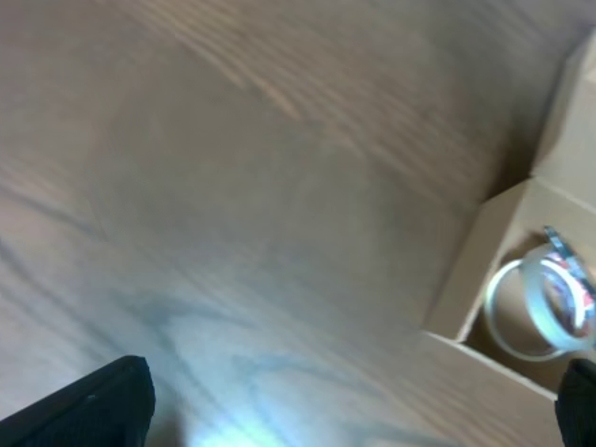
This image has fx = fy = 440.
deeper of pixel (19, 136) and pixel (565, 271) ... Pixel (19, 136).
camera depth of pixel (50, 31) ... 43.7 centimeters.
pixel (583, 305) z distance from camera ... 36.1 centimeters.
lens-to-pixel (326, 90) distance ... 42.3 centimeters.
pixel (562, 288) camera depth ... 37.2 centimeters.
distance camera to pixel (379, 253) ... 39.8 centimeters.
